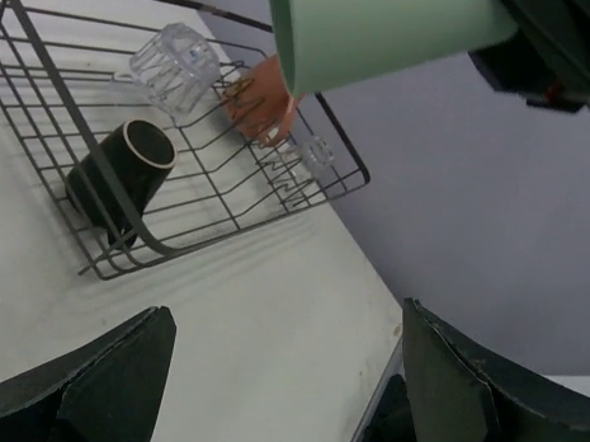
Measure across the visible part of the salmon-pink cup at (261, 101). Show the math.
Actual span ≈ 9.5 cm
Edge pixels: (248, 74), (281, 141)
Span in the image = √((281 − 248)² + (141 − 74)²) = 75 px
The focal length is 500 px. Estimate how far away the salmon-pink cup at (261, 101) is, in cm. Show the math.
Distance = focal length × actual span / span in the image = 500 × 9.5 / 75 = 63.3 cm
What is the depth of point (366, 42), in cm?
25.2
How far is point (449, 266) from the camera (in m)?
0.818
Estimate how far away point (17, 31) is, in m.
0.475
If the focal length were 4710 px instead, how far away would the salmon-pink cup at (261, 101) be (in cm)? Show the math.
Distance = focal length × actual span / span in the image = 4710 × 9.5 / 75 = 596.6 cm
